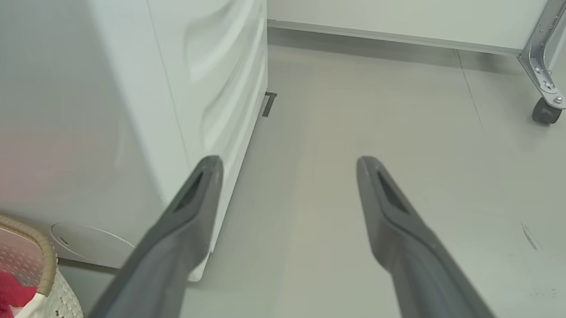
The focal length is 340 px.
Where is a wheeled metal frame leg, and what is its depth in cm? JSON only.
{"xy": [553, 102], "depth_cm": 63.8}
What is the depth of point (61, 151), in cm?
26.5
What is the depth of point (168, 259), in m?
0.074
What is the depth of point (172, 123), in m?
0.281
